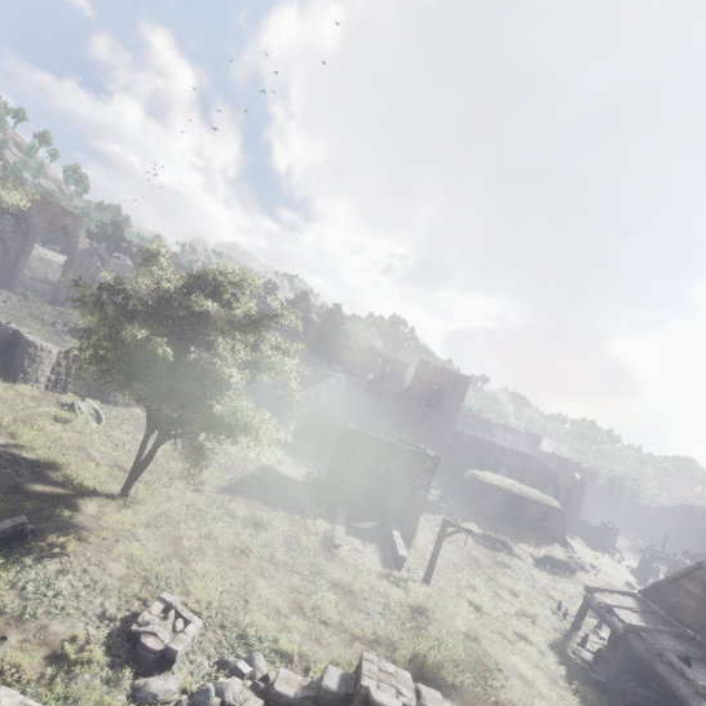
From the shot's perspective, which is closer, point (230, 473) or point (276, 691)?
point (276, 691)

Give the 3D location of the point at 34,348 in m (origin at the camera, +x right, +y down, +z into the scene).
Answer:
(-16.58, -0.13, 21.46)

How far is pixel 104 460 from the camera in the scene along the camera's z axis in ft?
58.9

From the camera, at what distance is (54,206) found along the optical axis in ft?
136

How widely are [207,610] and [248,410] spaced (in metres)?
6.04

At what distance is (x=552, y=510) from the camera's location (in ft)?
118

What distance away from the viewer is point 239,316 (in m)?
15.1

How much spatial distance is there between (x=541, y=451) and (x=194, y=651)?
7025 cm

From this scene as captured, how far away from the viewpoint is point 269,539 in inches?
667

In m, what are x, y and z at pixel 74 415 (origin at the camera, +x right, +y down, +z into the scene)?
(-13.78, 3.20, 20.25)

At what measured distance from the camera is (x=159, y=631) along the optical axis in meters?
9.43

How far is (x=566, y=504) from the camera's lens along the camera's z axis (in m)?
43.9

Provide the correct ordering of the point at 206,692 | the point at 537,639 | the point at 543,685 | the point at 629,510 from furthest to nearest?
the point at 629,510
the point at 537,639
the point at 543,685
the point at 206,692

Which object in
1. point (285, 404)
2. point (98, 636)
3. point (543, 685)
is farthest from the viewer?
point (285, 404)

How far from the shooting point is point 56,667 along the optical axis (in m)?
8.18

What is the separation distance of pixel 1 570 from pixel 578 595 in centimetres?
3154

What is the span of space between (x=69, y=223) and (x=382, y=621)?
47131mm

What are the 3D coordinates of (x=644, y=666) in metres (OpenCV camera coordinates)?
(13.79, 14.91, 18.94)

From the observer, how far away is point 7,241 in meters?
39.1

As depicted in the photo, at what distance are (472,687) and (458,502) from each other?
78.2ft

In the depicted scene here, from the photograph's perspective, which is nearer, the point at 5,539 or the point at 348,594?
the point at 5,539

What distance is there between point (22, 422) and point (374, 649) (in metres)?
16.8
